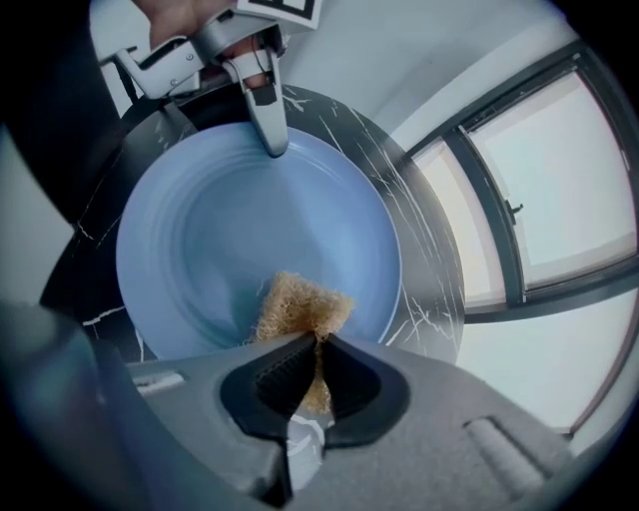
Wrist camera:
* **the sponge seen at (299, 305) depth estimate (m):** 0.112
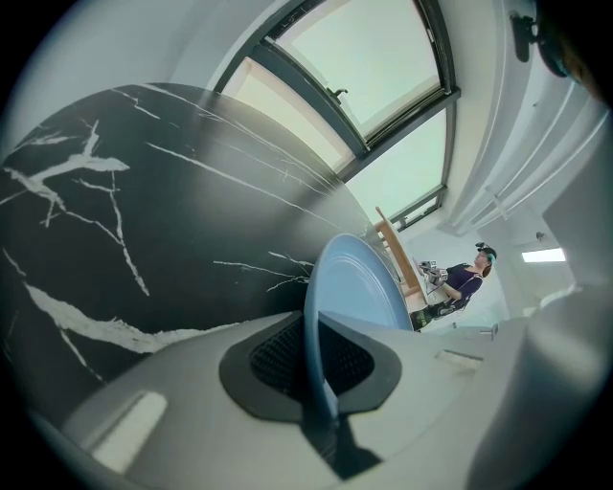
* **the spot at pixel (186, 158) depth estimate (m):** 0.102
